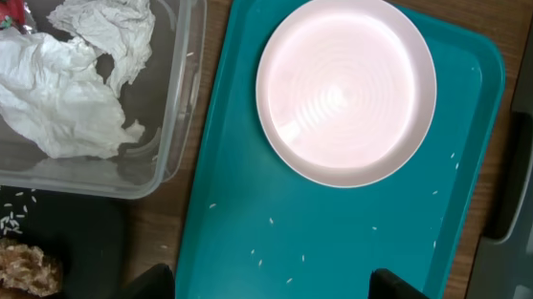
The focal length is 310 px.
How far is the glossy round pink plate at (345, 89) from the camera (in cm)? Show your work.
True span ≈ 18.7 cm
Edge pixels: (256, 92), (436, 92)
Apparent span = 436 − 256 = 180 px
Distance = focal length × true span ÷ apparent span = 310 × 18.7 ÷ 180 = 32.2 cm
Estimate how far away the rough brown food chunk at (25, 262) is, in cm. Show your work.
True span ≈ 3.9 cm
Edge pixels: (18, 289), (30, 245)
Apparent span = √((30 − 18)² + (289 − 245)²) = 46 px
Distance = focal length × true span ÷ apparent span = 310 × 3.9 ÷ 46 = 26.3 cm
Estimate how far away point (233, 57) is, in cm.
29.7
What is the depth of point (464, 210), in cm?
35.2
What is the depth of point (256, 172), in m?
0.317
